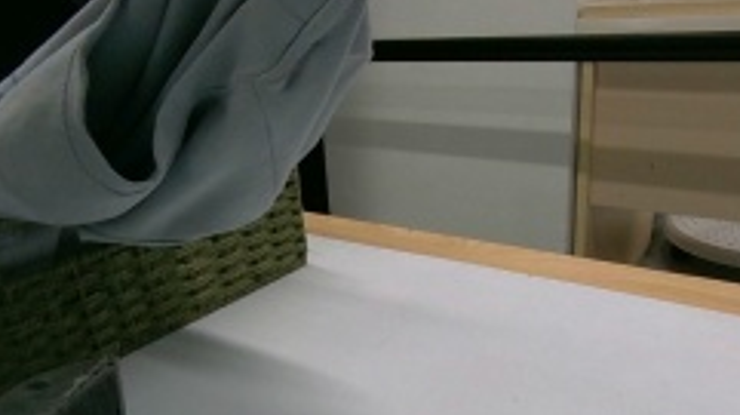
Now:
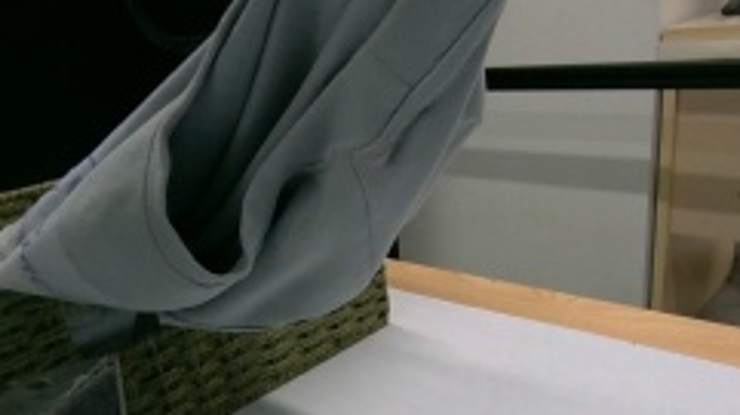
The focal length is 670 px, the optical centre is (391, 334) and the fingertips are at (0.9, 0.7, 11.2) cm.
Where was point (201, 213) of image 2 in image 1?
[119, 132]
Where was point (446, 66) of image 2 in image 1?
[334, 4]
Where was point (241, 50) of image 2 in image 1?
out of view
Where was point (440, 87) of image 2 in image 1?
[330, 23]
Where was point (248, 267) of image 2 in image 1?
[161, 175]
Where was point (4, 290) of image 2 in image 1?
out of view
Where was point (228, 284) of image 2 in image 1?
[144, 193]
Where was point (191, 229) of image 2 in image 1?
[110, 143]
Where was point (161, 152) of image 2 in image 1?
[80, 69]
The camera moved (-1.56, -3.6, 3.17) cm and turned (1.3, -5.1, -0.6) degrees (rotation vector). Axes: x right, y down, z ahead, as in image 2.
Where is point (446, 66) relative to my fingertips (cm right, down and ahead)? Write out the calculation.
Match in image 1: (334, 4)
Lens distortion: small
Without the rotation = (334, 4) rotated by (-1.3, 5.1, 0.6) degrees = (397, 23)
Parallax in x = 397 - 446 = -49 px
Pixels from centre = 397 - 391 = 6 px
Depth = (focal length · move right - pixels from centre · move ahead) / parallax = (670 · (-1.56) - 6 · 3.17) / (-49) = (-1045.2 - 19.02) / (-49) = -1064.22 / (-49) = 21.7 cm
Right of the camera = (x - centre x) · depth / focal length = (446 - 391) · 21.7 / 670 = 1.8 cm
Down from the camera = (y - centre y) · depth / focal length = (66 - 334) · 21.7 / 670 = -8.7 cm
Offset = (right, down, depth) - fingertips = (1.8, -8.7, 21.7) - (0.9, 0.7, 11.2) = (0.9, -9.4, 10.5) cm
Between the fingers? no
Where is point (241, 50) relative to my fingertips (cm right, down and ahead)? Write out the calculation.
Match in image 1: out of view, so can't triangulate
Depth by eye ≈ 21.7 cm
Right of the camera = (x - centre x) · depth / focal length = (241 - 391) · 21.7 / 670 = -4.9 cm
Down from the camera = (y - centre y) · depth / focal length = (50 - 334) · 21.7 / 670 = -9.2 cm
Offset = (right, down, depth) - fingertips = (-4.9, -9.2, 21.7) - (0.9, 0.7, 11.2) = (-5.8, -9.9, 10.5) cm
Between the fingers? no
